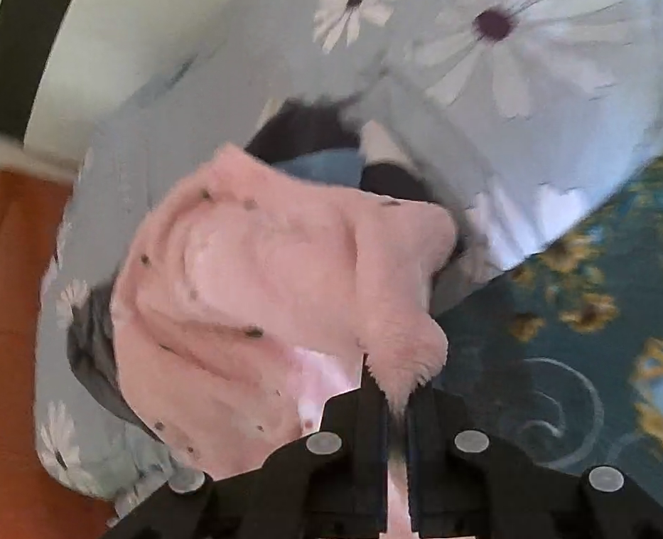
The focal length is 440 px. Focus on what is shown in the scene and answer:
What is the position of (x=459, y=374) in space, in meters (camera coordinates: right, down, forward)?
(0.101, 0.085, 0.335)

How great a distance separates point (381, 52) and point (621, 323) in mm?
364

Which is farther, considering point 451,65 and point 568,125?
point 451,65

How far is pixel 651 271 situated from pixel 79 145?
1541 mm

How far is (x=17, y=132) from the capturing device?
1164 mm

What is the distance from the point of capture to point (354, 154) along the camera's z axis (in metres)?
0.375

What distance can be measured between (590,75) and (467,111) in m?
0.104

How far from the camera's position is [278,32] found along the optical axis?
71.8cm

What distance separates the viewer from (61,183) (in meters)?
1.274

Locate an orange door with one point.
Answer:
(6, 360)

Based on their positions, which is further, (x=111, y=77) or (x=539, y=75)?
(x=111, y=77)

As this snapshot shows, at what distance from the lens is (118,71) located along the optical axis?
108.6 cm

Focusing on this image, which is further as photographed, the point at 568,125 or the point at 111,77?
the point at 111,77

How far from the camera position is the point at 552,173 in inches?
10.70

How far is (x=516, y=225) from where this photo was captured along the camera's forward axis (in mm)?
298

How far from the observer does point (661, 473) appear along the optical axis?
0.191 metres

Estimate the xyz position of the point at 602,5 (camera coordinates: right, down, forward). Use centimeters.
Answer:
(18.8, -18.9, 22.6)

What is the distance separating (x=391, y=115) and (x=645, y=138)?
0.736 ft
